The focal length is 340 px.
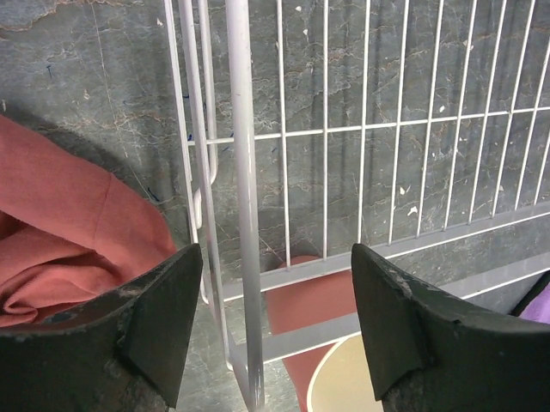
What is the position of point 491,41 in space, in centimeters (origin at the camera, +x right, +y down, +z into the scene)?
(17.5, -13.6, 27.6)

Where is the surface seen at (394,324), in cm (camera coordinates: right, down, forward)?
(3.2, 3.3, 9.3)

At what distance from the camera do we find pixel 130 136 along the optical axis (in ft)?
0.657

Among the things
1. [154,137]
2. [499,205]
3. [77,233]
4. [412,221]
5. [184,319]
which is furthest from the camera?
[499,205]

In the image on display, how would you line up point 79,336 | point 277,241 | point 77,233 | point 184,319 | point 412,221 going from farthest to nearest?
point 412,221 > point 277,241 > point 77,233 > point 184,319 > point 79,336

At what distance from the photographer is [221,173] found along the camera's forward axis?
0.228 meters

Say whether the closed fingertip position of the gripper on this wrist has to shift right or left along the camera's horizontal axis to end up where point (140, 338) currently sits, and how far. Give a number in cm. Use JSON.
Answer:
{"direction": "left", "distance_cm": 3.2}

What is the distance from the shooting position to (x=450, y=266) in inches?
13.59

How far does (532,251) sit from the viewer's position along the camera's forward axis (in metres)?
0.392

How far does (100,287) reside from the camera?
0.192 meters

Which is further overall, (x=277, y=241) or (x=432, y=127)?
(x=432, y=127)

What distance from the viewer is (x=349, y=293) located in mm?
203

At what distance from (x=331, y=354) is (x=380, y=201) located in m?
0.149

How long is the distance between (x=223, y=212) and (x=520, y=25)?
0.963ft

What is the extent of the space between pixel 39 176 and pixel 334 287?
0.171 metres

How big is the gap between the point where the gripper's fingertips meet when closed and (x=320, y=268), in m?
0.074

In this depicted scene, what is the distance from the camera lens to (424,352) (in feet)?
0.244

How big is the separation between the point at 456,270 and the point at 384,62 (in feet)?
0.759

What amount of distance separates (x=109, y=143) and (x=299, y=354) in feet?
0.540

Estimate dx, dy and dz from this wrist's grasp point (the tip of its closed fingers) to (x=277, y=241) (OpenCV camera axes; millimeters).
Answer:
(0, 9, 111)

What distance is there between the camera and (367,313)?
0.120 metres

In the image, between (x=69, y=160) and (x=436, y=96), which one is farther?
(x=436, y=96)

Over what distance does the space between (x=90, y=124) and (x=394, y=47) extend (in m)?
0.212

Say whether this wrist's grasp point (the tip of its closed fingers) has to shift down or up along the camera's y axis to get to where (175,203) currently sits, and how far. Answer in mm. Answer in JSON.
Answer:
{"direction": "up", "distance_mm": 20}

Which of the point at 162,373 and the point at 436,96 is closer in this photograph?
the point at 162,373

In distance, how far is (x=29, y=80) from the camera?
0.175m

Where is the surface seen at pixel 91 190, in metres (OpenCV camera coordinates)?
(-0.095, -0.008, 0.168)
